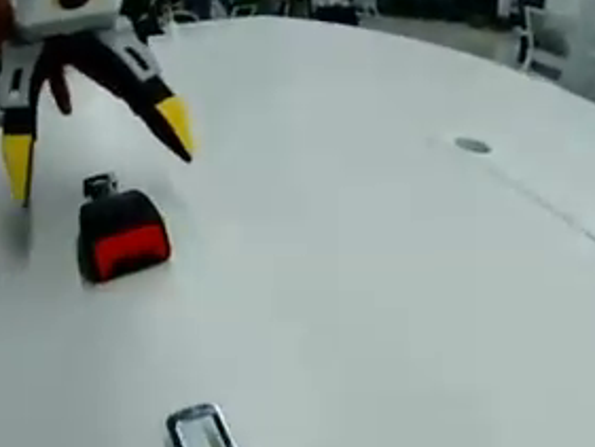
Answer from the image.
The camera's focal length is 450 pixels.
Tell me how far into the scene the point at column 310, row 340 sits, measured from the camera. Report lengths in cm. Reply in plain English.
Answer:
It's about 20.8 cm away.
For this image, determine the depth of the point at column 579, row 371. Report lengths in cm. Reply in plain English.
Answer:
I'd estimate 19.2 cm.
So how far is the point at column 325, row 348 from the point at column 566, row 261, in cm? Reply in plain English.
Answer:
Close to 19.7 cm.
